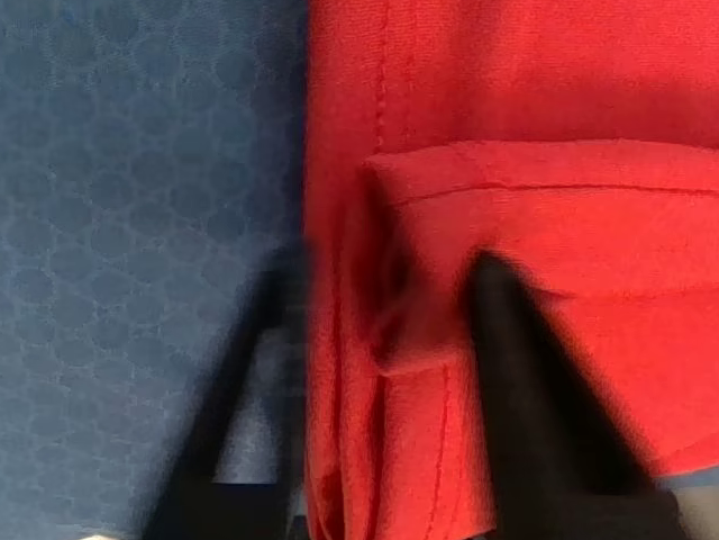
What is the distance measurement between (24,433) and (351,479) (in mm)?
65

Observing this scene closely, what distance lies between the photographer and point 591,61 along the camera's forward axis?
0.453 feet

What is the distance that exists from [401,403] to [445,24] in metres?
0.067

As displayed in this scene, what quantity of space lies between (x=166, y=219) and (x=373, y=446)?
5.9 cm

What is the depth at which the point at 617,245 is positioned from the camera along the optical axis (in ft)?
0.465

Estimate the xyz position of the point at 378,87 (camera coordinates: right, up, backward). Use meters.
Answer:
(0.003, 0.030, -0.123)

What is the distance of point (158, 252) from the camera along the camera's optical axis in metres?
0.128

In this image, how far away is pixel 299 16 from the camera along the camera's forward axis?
0.401 ft

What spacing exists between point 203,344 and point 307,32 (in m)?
0.060

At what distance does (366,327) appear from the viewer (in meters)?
0.131

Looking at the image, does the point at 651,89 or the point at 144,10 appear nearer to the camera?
the point at 144,10

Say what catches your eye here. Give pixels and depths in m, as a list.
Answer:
- hem (393, 415): 0.137 m

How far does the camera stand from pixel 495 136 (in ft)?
0.446

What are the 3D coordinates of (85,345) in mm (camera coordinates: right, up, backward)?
(-50, -14, -132)

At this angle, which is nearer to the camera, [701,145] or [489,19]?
[489,19]

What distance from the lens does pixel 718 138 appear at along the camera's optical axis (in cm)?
15.8

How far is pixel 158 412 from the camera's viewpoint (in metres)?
0.145
